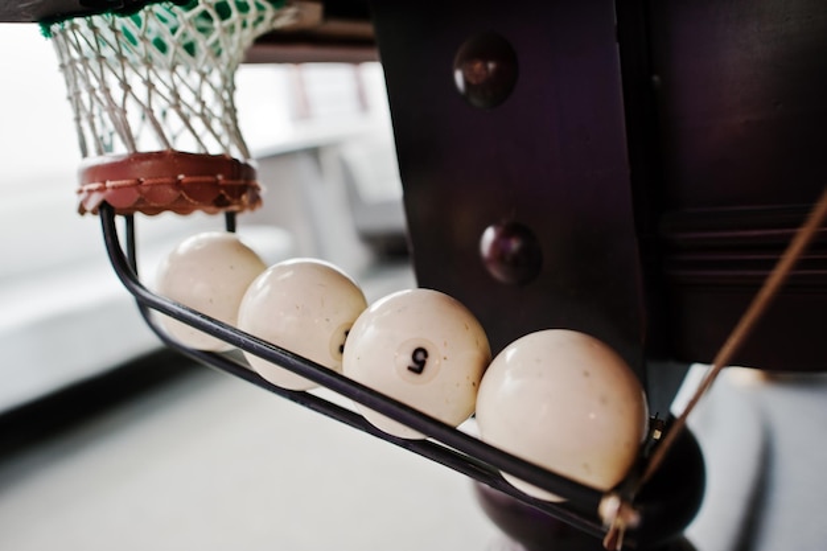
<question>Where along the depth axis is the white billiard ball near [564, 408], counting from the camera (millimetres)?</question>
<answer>Looks like 339 millimetres.</answer>
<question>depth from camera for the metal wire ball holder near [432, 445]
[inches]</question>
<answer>It's about 15.2 inches away.</answer>
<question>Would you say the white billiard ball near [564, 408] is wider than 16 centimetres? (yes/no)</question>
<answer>no</answer>
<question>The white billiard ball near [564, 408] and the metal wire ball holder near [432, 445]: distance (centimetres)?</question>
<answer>Close to 7.3 centimetres.</answer>
